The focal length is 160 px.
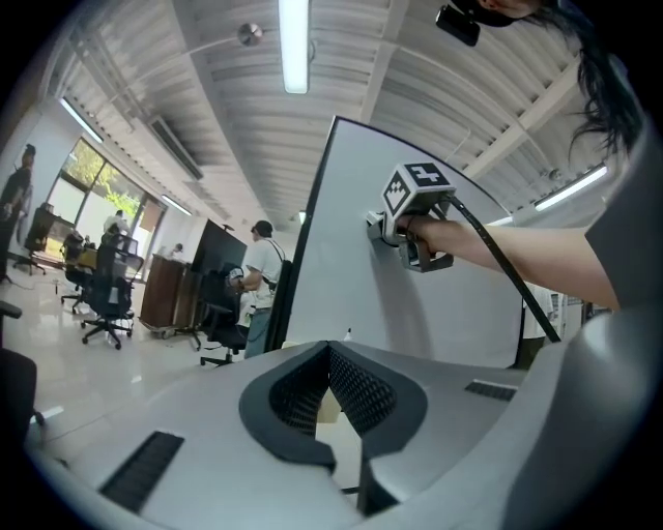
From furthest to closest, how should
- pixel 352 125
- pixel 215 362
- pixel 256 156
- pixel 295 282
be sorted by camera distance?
pixel 256 156, pixel 215 362, pixel 352 125, pixel 295 282

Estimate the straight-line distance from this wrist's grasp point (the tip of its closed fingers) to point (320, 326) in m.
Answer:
0.215

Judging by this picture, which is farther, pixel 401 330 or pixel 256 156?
pixel 256 156

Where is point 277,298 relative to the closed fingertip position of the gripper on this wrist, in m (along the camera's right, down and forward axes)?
(-0.110, 0.015, 0.179)

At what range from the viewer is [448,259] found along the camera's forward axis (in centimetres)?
21.3

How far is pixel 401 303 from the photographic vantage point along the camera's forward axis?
34.9 centimetres

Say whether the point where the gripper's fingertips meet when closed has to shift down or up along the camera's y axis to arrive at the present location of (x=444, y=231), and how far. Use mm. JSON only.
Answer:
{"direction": "up", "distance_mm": 99}

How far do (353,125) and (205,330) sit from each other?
1.884m

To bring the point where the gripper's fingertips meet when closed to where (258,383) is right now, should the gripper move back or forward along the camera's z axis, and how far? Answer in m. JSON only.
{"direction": "back", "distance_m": 0.055}

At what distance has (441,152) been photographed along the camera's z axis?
1.397 metres

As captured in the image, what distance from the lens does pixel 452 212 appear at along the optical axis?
0.441m

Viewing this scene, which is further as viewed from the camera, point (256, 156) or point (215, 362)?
point (256, 156)

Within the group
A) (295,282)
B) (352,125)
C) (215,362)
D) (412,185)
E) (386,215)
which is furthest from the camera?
(215,362)

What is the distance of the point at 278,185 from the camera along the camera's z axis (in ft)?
9.122

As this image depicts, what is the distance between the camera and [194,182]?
2749mm

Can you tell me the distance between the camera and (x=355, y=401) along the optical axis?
0.070 meters

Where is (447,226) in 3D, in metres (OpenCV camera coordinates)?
(0.167, -0.053, 0.191)

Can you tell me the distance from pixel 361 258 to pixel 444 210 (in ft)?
0.645

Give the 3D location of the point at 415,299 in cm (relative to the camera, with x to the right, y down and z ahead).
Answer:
(21.5, 9.2, 35.8)

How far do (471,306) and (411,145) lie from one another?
2.026 feet

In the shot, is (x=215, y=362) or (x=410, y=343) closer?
(x=410, y=343)

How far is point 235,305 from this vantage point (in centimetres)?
162.7

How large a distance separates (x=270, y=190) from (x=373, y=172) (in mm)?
3134

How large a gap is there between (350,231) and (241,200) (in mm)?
4048

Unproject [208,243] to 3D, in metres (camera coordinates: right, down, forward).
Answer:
(-1.649, -0.265, 1.805)

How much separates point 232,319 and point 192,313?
995mm

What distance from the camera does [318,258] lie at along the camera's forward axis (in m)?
0.337
